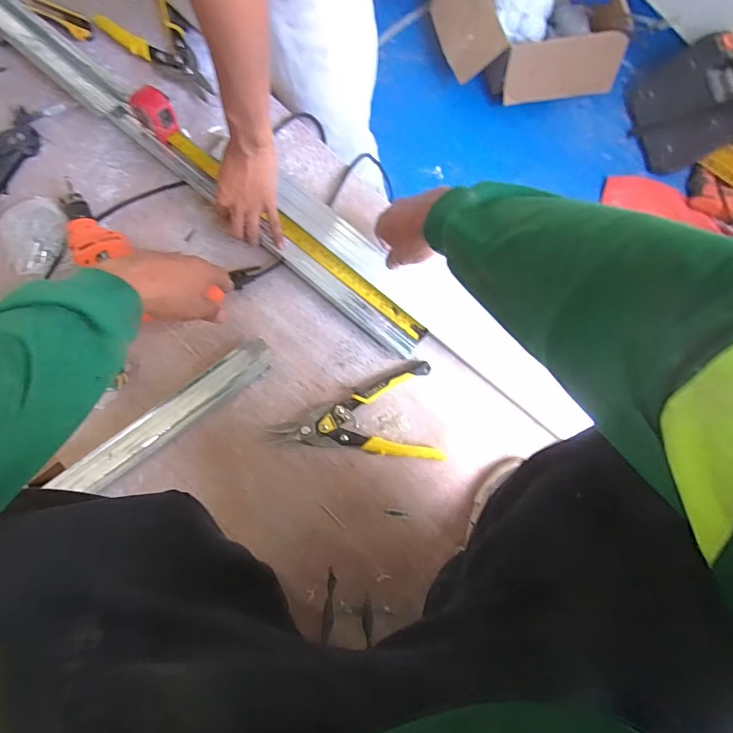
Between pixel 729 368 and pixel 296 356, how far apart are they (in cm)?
51.3

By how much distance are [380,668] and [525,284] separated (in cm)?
27.2

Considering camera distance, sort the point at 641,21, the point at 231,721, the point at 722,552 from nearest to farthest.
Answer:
the point at 722,552
the point at 231,721
the point at 641,21

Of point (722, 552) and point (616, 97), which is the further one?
point (616, 97)

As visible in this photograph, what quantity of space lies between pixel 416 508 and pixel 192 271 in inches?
16.79

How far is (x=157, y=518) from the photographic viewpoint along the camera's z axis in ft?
1.06

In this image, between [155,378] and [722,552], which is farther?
[155,378]

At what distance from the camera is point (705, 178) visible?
1396 millimetres

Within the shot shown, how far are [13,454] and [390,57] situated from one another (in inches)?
60.21

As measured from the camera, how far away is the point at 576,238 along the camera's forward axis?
29.1 centimetres

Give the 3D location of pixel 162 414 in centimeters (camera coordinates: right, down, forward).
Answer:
(-28.6, 6.6, 61.0)

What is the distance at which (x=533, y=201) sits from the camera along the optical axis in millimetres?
340

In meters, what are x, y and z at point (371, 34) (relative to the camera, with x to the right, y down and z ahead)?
(0.006, -0.490, 0.638)

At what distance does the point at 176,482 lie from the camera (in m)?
0.63

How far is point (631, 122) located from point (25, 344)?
5.599 feet

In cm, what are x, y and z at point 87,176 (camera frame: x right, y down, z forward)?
(-43.1, -29.3, 64.7)

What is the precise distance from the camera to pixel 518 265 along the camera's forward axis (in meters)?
0.34

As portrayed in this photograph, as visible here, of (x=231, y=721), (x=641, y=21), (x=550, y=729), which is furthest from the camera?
(x=641, y=21)

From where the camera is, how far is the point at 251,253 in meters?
0.66

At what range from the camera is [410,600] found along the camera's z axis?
2.038ft

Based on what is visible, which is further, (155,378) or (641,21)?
(641,21)

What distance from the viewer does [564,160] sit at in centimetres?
142.8

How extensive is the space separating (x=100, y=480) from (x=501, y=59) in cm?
147.1
